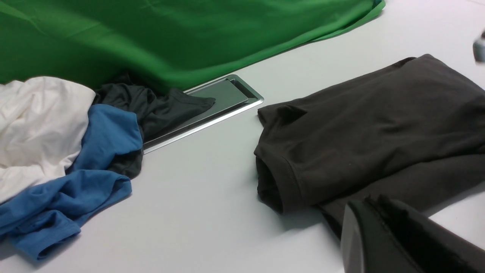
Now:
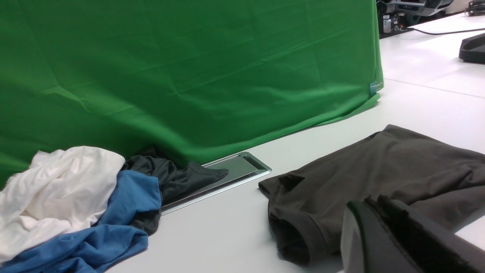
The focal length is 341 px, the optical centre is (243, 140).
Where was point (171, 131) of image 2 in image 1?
[147, 52]
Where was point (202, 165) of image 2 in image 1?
[185, 91]
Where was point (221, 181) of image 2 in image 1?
[207, 113]
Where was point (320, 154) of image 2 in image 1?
[317, 80]
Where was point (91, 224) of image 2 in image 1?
[66, 169]
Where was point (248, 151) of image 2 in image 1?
[237, 73]
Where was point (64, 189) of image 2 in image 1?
[28, 131]
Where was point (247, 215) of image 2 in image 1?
[238, 156]
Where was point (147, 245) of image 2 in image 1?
[131, 191]
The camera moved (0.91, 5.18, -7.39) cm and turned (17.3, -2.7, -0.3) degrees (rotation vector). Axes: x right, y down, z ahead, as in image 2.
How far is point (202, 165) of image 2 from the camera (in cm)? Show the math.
Same point in image 1: (185, 91)
Lens distortion: small
With the camera's turn undone = (185, 91) rotated by (-17.3, 2.7, 0.3) degrees = (201, 194)
Shift in y = 194 − 165 = 29 px
Pixels from centre = 194 − 140 = 54 px
Depth = (focal length × move down − pixels from centre × move ahead) / shift = (341 × 5.18 − 54 × (-7.39)) / 29 = (1766.38 − (-399.06)) / 29 = 2165.44 / 29 = 74.7 cm
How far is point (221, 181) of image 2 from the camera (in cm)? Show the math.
Same point in image 1: (207, 113)
Lens distortion: small
With the camera's turn undone = (207, 113) rotated by (-17.3, 2.7, 0.3) degrees = (223, 217)
Shift in y = 217 − 181 = 36 px
Pixels from centre = 217 − 140 = 77 px
Depth = (focal length × move down − pixels from centre × move ahead) / shift = (341 × 5.18 − 77 × (-7.39)) / 36 = (1766.38 − (-569.03)) / 36 = 2335.41 / 36 = 64.9 cm
